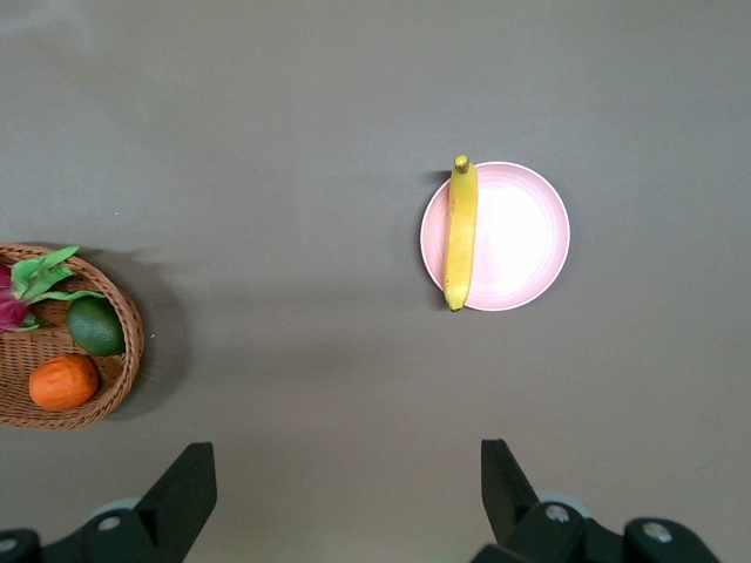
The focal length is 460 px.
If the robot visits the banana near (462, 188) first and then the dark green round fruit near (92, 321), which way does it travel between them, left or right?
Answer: Left
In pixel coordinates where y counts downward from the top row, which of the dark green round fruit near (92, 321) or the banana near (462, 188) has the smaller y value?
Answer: The banana
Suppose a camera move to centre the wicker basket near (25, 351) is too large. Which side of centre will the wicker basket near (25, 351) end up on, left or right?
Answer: Right
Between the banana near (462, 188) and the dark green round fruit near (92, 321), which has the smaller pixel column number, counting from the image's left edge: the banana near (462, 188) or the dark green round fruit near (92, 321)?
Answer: The dark green round fruit
